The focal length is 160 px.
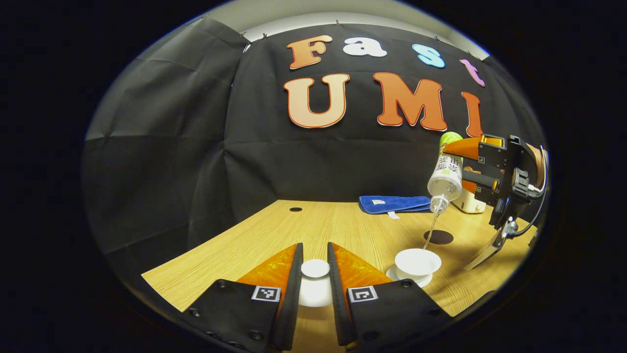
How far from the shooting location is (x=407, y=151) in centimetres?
60.5

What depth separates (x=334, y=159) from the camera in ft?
2.27

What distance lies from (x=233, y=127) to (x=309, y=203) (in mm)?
551

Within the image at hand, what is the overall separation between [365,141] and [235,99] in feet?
2.17

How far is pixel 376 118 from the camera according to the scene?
1.994ft

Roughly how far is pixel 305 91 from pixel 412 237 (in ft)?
2.63

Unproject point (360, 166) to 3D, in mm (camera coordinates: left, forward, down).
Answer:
(-208, 677, -65)

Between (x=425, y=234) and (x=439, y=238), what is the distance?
5.1 centimetres

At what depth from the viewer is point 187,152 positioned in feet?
1.40

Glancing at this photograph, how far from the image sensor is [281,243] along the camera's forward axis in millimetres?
354

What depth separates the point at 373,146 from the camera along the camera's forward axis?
0.64m

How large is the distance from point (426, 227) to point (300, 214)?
18.63 inches

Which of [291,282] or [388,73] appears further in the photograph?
[388,73]

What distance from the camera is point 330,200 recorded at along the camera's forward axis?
2.452 feet

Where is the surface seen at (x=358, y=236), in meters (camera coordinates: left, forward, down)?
(-0.127, 0.404, 0.183)

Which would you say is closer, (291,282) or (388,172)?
(291,282)

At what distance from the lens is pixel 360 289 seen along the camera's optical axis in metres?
0.06

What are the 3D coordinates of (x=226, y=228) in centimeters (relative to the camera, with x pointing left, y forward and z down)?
(40.4, 61.5, 25.6)

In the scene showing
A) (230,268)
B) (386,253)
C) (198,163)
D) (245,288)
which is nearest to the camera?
(245,288)

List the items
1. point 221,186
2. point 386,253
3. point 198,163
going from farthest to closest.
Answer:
point 221,186
point 198,163
point 386,253

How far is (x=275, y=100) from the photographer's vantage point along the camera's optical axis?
69.1 centimetres

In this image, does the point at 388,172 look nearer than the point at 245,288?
No

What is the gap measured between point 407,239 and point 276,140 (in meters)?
0.71
